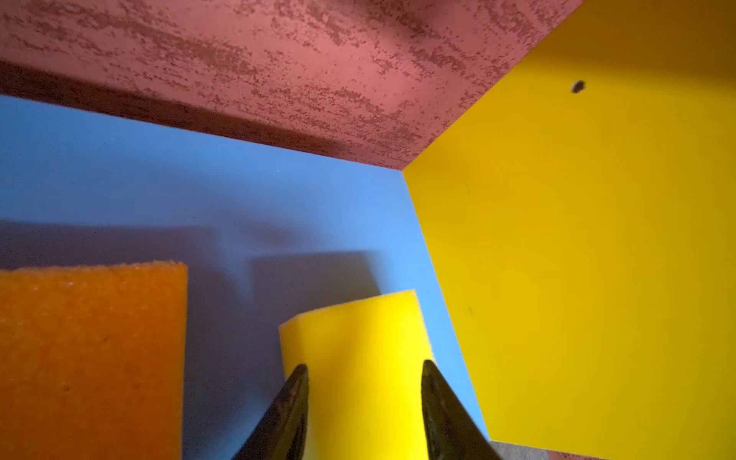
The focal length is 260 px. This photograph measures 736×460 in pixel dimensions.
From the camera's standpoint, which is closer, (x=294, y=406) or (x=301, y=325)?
(x=294, y=406)

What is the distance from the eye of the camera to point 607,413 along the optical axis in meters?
0.13

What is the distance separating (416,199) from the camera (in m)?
0.23

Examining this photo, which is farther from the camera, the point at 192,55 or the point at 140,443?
the point at 192,55

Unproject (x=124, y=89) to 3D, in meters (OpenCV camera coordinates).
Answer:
(-0.197, -0.106, 0.211)

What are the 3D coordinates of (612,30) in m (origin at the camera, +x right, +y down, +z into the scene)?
(0.119, -0.089, 0.125)

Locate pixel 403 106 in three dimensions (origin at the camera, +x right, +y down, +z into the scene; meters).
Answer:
(0.043, -0.127, 0.290)

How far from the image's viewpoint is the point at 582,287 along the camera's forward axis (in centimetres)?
13.3

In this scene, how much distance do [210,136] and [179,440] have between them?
0.434 feet

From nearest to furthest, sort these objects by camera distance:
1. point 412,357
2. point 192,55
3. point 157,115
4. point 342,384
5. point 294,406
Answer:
point 294,406 < point 342,384 < point 412,357 < point 192,55 < point 157,115

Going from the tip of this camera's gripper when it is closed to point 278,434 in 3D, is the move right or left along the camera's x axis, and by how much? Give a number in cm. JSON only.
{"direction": "left", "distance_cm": 2.1}

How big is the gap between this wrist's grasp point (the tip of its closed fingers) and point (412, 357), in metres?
0.04

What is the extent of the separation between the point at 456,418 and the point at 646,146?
0.453 ft

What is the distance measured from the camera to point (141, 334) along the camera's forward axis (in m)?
0.08

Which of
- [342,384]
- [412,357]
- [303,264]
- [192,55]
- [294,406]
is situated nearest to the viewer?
[294,406]

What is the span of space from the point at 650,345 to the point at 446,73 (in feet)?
0.82

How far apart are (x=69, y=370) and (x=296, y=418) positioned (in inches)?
2.57

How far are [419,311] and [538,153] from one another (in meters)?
0.11

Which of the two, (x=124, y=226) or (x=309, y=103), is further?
(x=309, y=103)

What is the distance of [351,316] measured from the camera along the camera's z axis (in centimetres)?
11.7

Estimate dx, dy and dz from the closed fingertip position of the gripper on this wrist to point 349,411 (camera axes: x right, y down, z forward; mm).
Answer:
(-5, 15, 6)

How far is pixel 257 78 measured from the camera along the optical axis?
0.741 feet

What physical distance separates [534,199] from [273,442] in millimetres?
163

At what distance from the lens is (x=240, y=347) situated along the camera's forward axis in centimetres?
11.3

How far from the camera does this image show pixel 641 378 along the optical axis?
0.381 feet

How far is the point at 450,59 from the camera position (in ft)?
0.82

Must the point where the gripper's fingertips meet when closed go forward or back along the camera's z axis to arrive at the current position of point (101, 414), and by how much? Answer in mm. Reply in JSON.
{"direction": "back", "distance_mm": 21}
